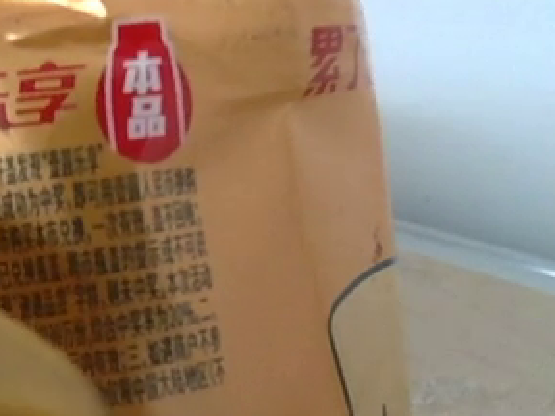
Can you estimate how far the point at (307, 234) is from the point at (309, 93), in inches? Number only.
0.5
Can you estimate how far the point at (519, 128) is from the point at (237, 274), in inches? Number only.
25.6
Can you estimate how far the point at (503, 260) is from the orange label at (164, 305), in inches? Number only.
24.8
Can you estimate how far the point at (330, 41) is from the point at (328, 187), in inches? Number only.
0.5
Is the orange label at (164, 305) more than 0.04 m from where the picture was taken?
Yep.
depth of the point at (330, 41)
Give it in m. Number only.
0.070
